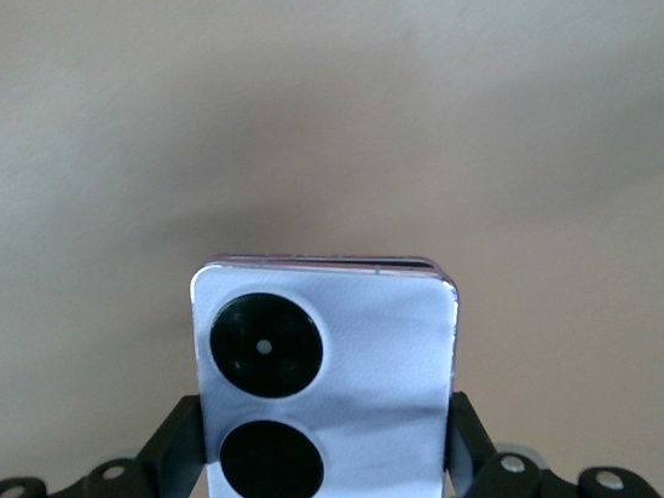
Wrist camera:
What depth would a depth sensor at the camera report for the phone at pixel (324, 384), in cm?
In camera coordinates, the phone at pixel (324, 384) has a depth of 12.8 cm.
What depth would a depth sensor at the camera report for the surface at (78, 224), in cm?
In camera coordinates, the surface at (78, 224) has a depth of 33.4 cm.
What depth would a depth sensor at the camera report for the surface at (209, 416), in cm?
In camera coordinates, the surface at (209, 416) has a depth of 14.0 cm.
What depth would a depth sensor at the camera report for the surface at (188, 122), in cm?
In camera coordinates, the surface at (188, 122) has a depth of 30.0 cm.
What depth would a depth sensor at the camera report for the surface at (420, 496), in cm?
In camera coordinates, the surface at (420, 496) has a depth of 13.5 cm.
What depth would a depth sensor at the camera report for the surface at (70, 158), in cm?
In camera coordinates, the surface at (70, 158) has a depth of 31.5 cm.
